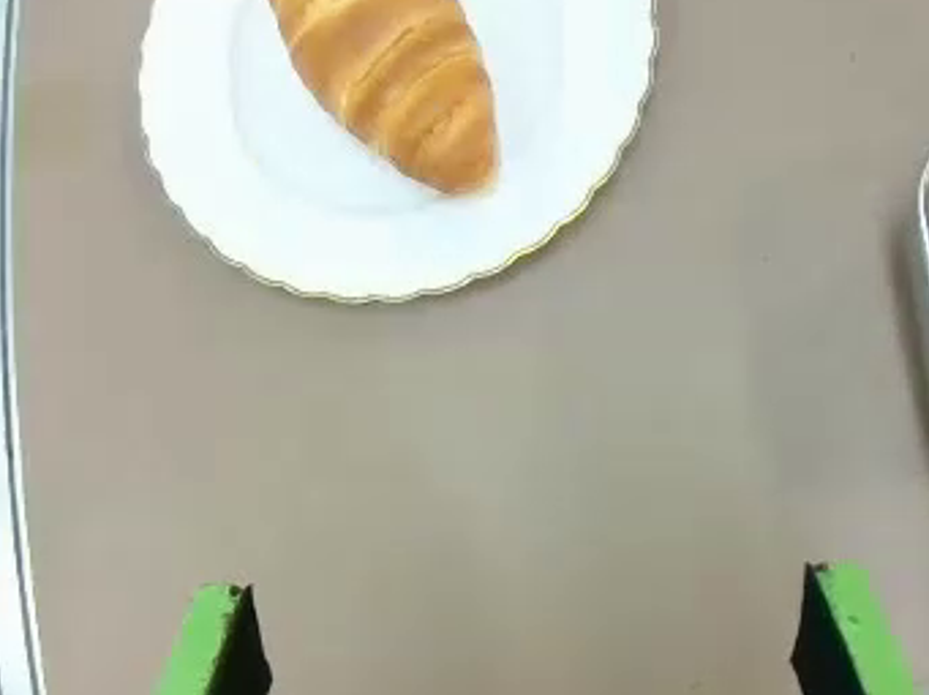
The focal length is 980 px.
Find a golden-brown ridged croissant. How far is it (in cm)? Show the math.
Location: (377, 34)
Edge pixels: (312, 91), (463, 22)
Apparent size = √((463 − 312)² + (91 − 22)²) = 166 px
Real size ≈ 6.5 cm
Depth = focal length × real size / apparent size = 980 × 6.5 / 166 = 38.4 cm
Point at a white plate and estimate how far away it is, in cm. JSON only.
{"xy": [268, 178], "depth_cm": 39.8}
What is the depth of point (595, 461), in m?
0.369
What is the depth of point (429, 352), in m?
0.386
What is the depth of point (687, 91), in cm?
38.7
